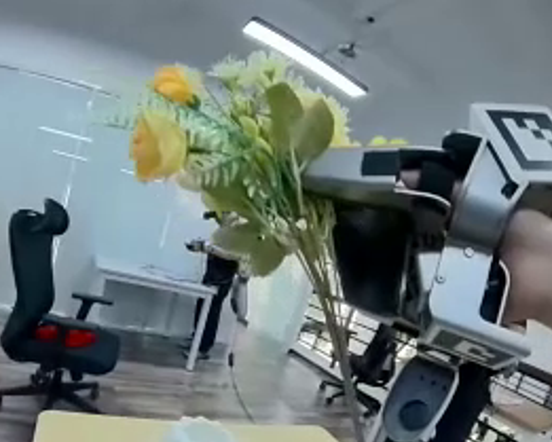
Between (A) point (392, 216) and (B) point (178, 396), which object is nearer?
(A) point (392, 216)

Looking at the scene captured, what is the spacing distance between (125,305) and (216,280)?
116.9cm

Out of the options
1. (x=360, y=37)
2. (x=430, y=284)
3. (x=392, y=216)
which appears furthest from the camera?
(x=360, y=37)

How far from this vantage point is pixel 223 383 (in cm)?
263.8

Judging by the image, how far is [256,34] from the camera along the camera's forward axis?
9.401 ft

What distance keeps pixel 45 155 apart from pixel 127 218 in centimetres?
113.2

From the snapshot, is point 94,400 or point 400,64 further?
point 400,64

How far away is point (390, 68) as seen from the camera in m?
3.98

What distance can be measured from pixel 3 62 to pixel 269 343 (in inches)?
195.98

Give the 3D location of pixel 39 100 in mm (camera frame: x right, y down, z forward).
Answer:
(-2401, -1447, 2942)

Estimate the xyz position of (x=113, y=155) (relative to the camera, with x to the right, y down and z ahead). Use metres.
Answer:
(-1.752, -0.803, 3.370)

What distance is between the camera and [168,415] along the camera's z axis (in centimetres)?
177.0

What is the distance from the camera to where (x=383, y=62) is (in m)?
3.91

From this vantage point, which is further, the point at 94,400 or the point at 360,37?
the point at 360,37

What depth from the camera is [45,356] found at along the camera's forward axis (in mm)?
1154

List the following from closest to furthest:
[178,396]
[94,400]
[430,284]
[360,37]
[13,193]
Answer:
[430,284] → [94,400] → [178,396] → [13,193] → [360,37]

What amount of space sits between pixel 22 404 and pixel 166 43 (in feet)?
13.07

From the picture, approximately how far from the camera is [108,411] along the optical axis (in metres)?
1.57

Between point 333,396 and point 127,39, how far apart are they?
15.267 ft

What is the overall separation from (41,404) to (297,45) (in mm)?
3459

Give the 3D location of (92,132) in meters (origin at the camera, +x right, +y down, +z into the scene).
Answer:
(-1.938, -1.069, 3.252)

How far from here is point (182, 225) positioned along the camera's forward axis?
148.79 inches

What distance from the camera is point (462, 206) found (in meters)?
0.16
